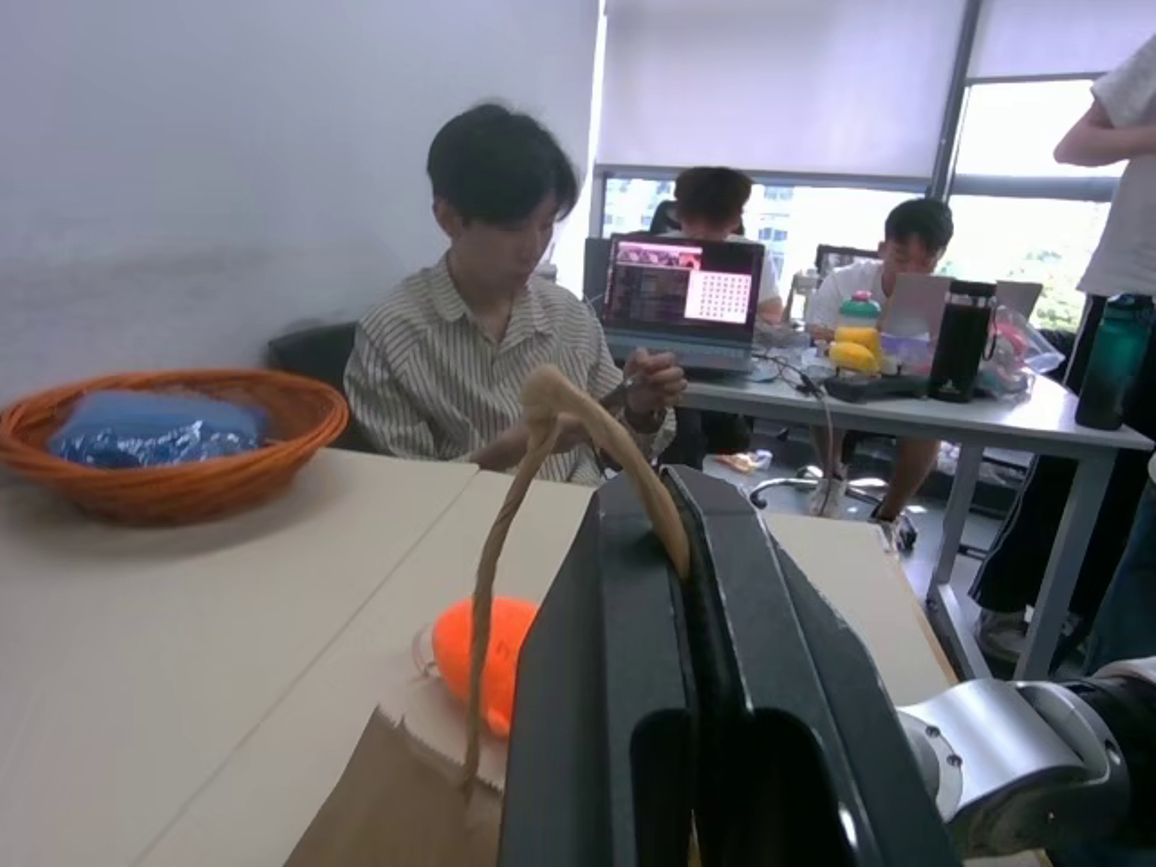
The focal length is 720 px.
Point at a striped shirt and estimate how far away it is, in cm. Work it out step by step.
Location: (430, 383)
Edge pixels: (430, 269), (503, 428)
Size in the image = sqrt((503 - 430)**2 + (428 - 269)**2) = 175 px
Actual size ~ 25.6 cm
Distance from the camera = focal length * actual size / size in the image = 720 * 25.6 / 175 = 105.3 cm
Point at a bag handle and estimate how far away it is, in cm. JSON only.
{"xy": [596, 419], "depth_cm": 8.8}
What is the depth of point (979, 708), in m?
0.290
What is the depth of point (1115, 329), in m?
1.084
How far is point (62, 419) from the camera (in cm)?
67.6
